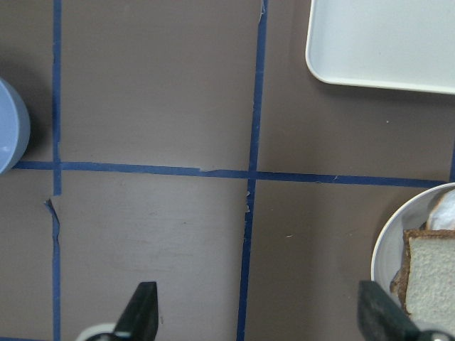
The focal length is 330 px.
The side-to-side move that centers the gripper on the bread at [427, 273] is 21.9 cm right.
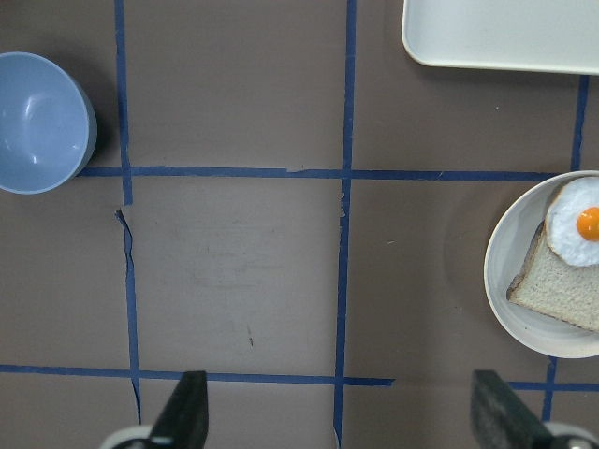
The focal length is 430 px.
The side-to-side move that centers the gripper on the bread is 24.8 cm right.
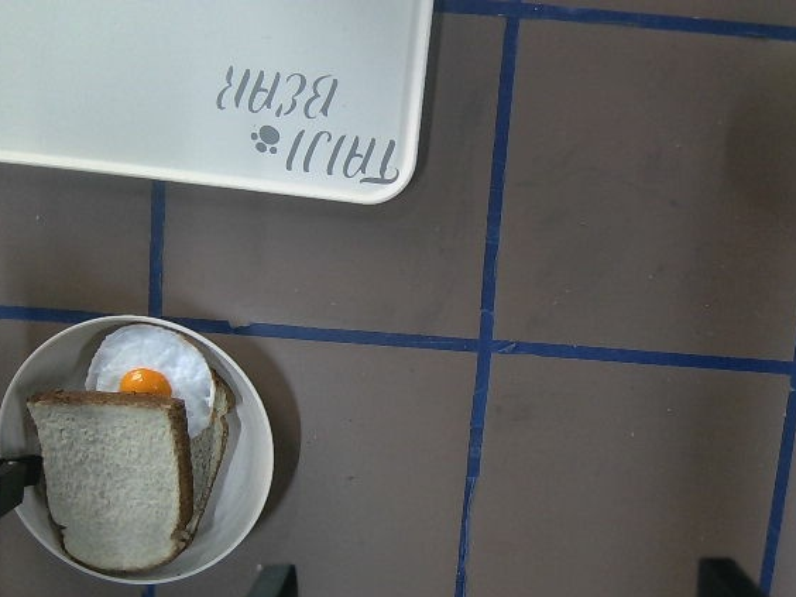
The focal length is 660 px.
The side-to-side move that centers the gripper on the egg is 22.7 cm left.
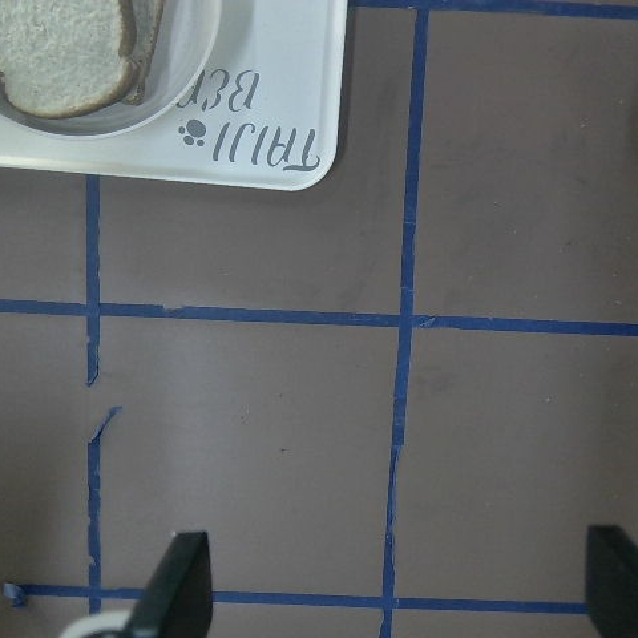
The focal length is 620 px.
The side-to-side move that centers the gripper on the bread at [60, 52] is 21.2 cm left.
